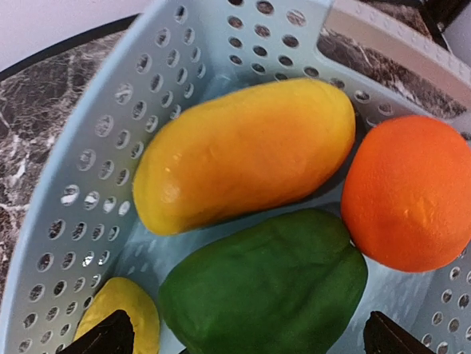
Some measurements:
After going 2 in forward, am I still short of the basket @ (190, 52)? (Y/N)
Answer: Y.
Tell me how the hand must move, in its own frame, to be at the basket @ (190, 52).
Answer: It's 30 mm to the left, 98 mm up and 81 mm forward in the gripper's frame.
